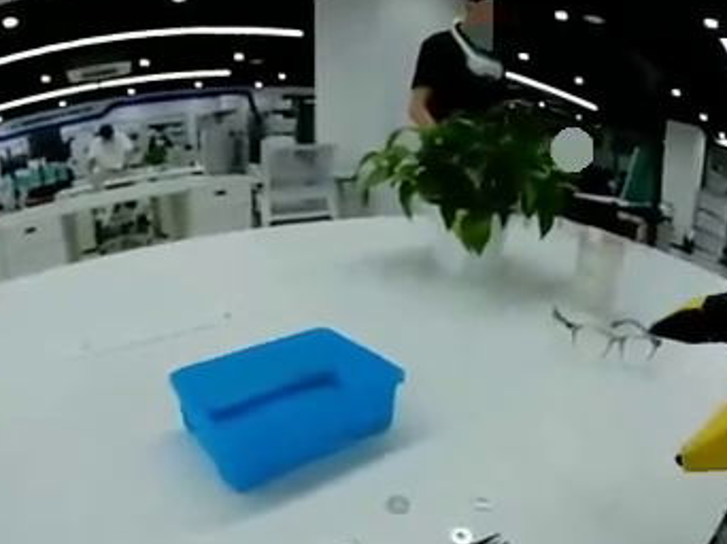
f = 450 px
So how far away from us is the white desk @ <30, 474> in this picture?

It's roughly 10.6 in from the lens.

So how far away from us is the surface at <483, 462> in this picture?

It's roughly 13.1 in from the lens.

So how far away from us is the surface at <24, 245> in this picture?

It's roughly 79.9 in from the lens.

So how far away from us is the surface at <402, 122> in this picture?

It's roughly 124.2 in from the lens.

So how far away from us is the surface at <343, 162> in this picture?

It's roughly 142.6 in from the lens.

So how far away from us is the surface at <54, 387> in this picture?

It's roughly 15.8 in from the lens.

